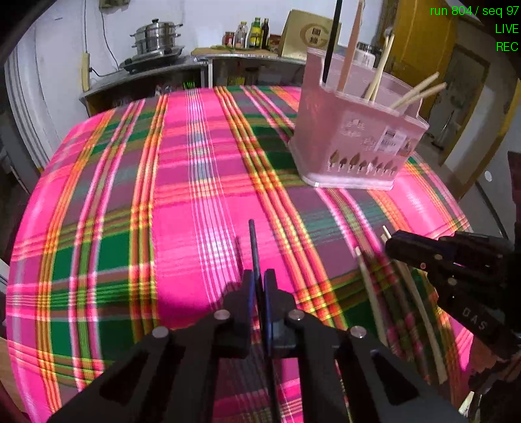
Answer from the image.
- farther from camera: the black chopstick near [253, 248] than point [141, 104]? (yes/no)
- no
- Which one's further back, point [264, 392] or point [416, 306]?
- point [416, 306]
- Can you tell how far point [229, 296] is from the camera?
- 0.093 m
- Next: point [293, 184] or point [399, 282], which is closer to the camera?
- point [399, 282]
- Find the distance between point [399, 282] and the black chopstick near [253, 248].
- 0.149 m
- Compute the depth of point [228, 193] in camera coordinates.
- 0.198 m
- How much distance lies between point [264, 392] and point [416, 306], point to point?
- 0.163 m
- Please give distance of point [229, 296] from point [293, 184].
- 0.155 m
